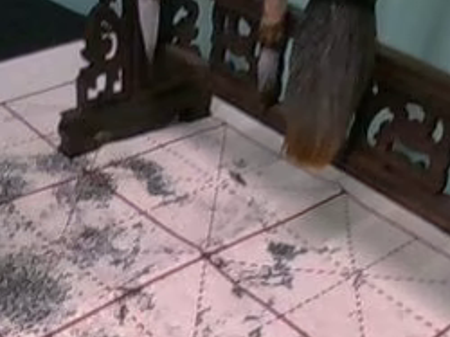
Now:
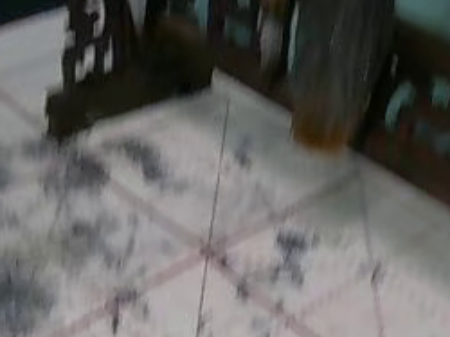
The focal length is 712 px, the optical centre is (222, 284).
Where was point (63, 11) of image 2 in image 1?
[76, 43]
